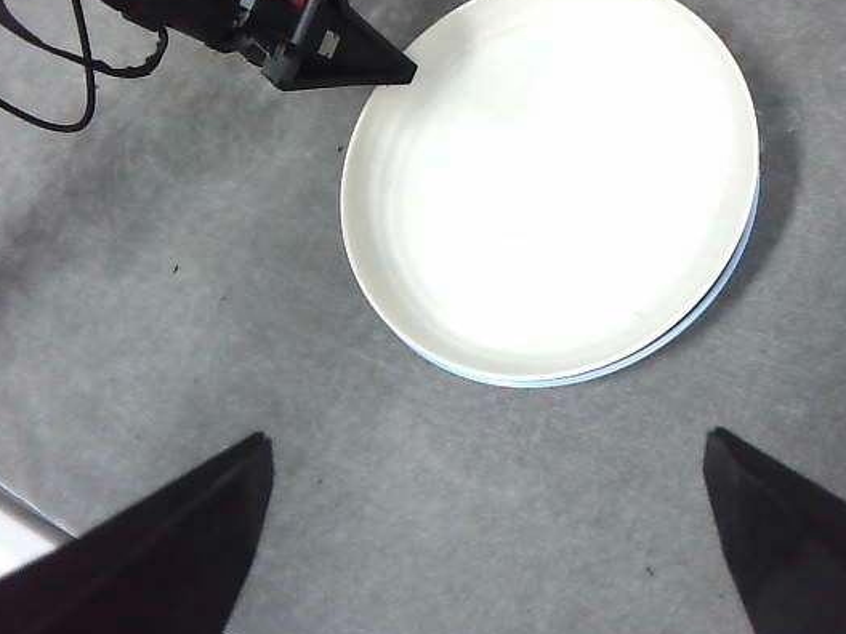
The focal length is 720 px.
the white plate near (548, 172) forward separation from fingertips along the gripper's pointing direction: 0.266 m
the white plate near (548, 172) lateral offset from jaws: right 0.031 m
